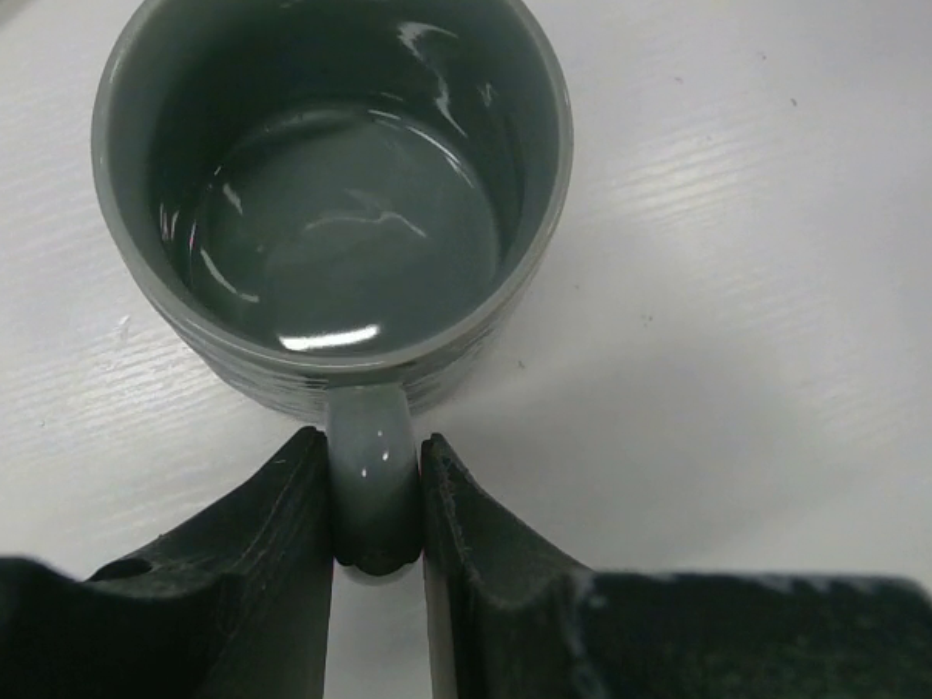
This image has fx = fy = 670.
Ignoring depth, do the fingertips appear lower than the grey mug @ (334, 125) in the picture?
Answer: Yes
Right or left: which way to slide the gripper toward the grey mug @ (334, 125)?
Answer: Left
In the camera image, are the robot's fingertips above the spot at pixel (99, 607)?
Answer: Yes
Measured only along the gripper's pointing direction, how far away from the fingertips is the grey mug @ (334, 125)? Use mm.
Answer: About 80 mm
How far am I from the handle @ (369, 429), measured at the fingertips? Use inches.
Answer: About 1.1 in
